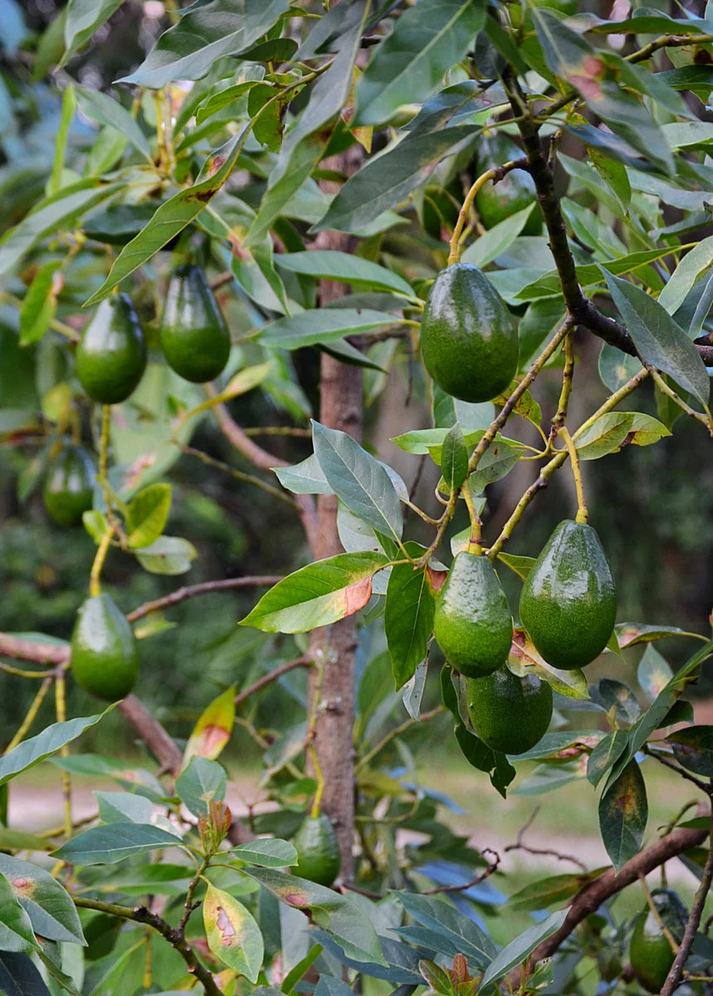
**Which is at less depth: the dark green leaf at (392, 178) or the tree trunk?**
dark green leaf

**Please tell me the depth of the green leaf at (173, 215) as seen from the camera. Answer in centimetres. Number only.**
114.8

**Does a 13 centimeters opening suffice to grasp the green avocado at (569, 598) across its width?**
Yes

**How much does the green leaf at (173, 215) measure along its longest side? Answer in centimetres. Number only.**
19.1

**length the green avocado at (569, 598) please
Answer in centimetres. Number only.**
11.5

